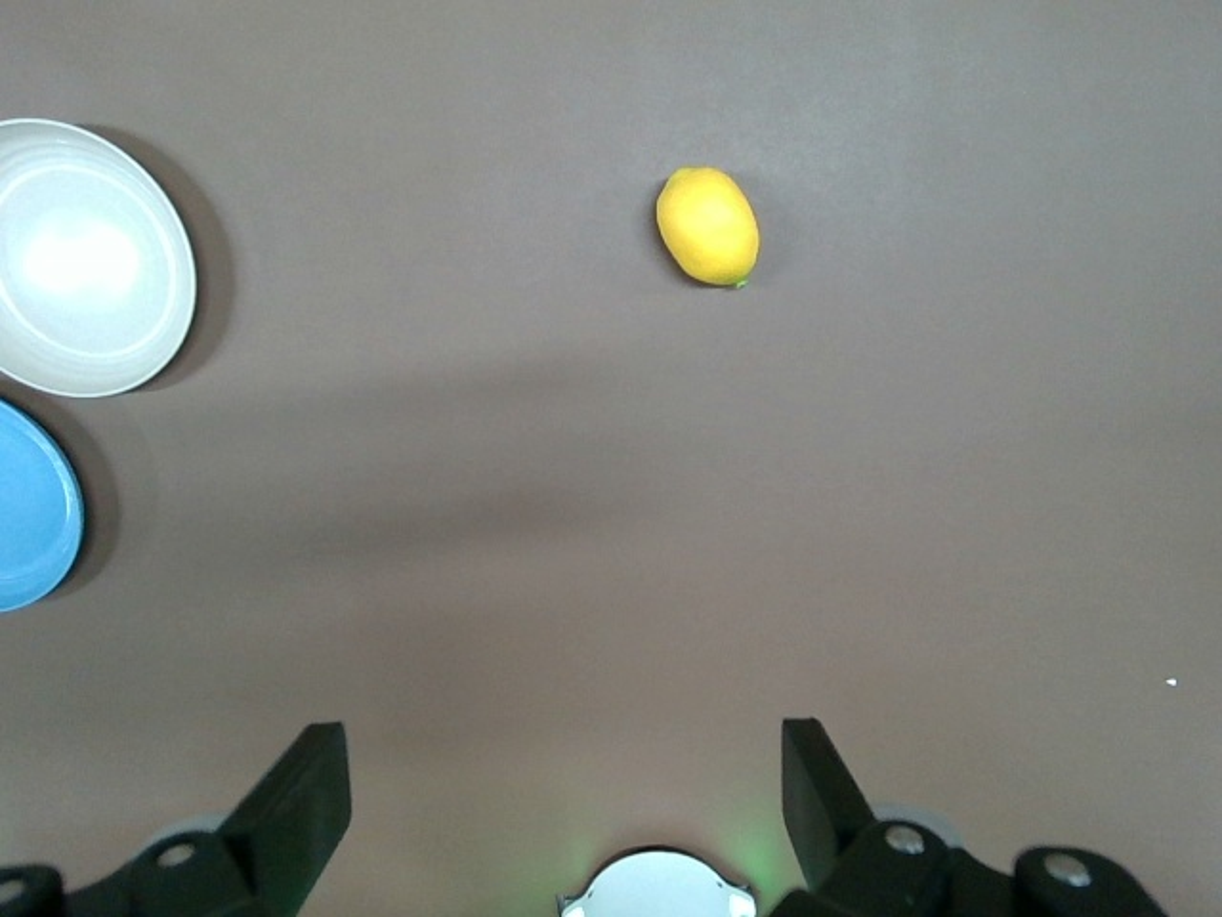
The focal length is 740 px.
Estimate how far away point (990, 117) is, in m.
0.53
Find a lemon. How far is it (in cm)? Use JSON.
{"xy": [707, 220], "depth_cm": 50.1}
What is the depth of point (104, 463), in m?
0.60
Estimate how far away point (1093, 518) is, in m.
0.60
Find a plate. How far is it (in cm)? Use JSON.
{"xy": [96, 247], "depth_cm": 55.2}
